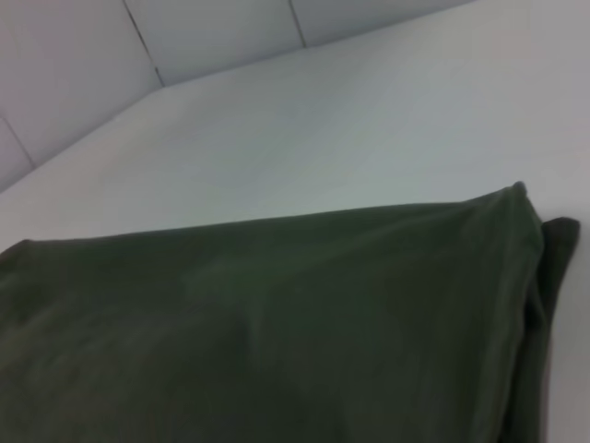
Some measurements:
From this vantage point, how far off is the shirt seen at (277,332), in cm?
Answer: 33
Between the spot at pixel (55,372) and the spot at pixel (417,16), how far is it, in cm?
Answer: 83
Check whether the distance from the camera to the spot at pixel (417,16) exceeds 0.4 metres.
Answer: yes
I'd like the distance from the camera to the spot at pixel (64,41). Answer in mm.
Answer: 1086
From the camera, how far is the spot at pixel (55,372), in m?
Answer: 0.38
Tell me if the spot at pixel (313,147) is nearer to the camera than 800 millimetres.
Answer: yes
